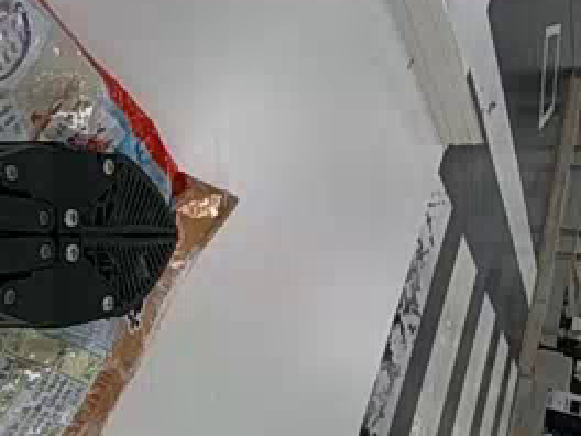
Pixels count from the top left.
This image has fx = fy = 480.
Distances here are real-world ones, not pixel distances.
distance from the spot at pixel column 150, row 322 to the spot at pixel column 159, row 311 = 0.8 centimeters
extra camera distance the spot at pixel column 251, row 69 compared to the spot at pixel column 150, row 322 = 5.4 centimeters
farther from camera (the spot at pixel column 183, row 338 vs the spot at pixel column 566, row 375) = the spot at pixel column 566, row 375
